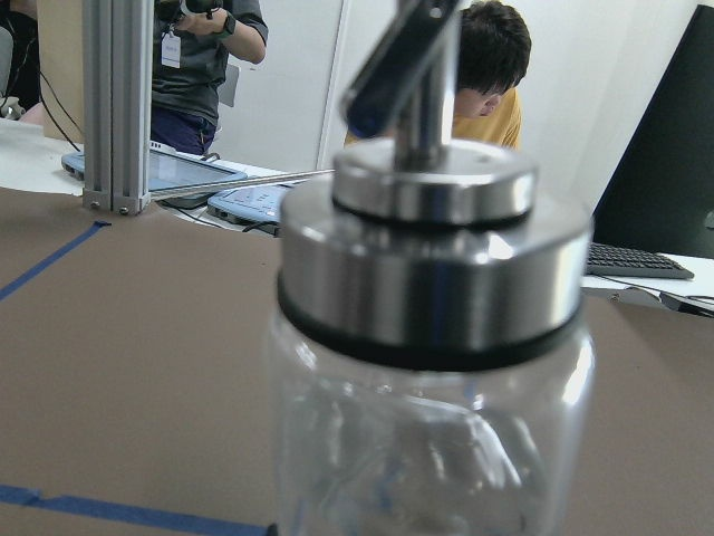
### Ranking the spot at 626,345 and the spot at 310,248 by distance from the camera, which comes out farther?
The spot at 626,345.

### I'd like the distance from the camera to the spot at 320,476.
10.0 in.

### How much distance separates the camera from the spot at 26,350?
13.5 in.

### Range to the spot at 183,446?
12.1 in.

### How far do you reckon the spot at 320,476 is from the spot at 26,350?
8.9 in.

### Who is nearer to the camera, the spot at 666,427 or the spot at 503,171?
The spot at 503,171.

